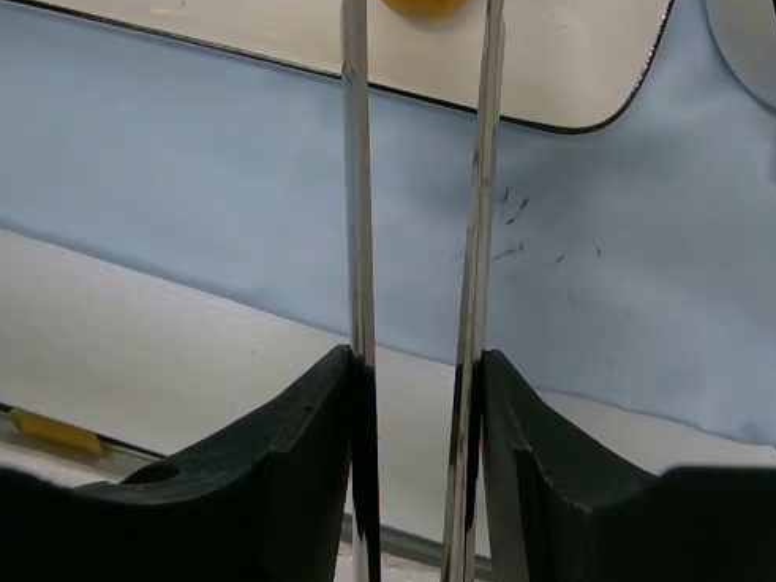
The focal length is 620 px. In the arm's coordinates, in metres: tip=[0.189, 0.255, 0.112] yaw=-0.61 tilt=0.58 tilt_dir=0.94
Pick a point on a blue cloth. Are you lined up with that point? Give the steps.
Blue cloth: pixel (672, 283)
Where the gripper would land: (425, 265)
Gap right in the picture ≈ 0.097 m
Gap up in the picture ≈ -0.008 m
Picture right, in the arm's axes = (cos(yaw), sin(yaw)) = (cos(-0.61), sin(-0.61)) = (0.820, -0.573)
Picture up, in the arm's axes = (-sin(yaw), cos(yaw)) = (0.573, 0.820)
Move = gap right × picture right + gap up × picture up = 0.097 × (0.820, -0.573) + (-0.008) × (0.573, 0.820) = (0.075, -0.062) m
Target = tip + move = (0.189, 0.255) + (0.075, -0.062) = (0.264, 0.193) m
Length of the move = √(0.075² + (-0.062)²) = 0.097 m
Lined up (within 0.02 m)? 0.097 ≥ 0.02, so no
